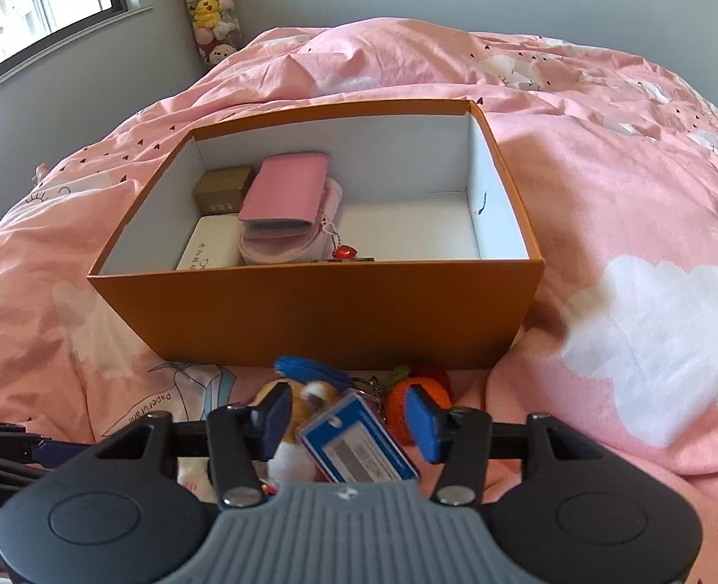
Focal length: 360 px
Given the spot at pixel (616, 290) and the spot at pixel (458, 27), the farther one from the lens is the spot at pixel (458, 27).
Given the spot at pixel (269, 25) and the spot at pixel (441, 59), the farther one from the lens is the spot at pixel (269, 25).
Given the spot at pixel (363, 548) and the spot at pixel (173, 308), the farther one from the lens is the spot at pixel (173, 308).
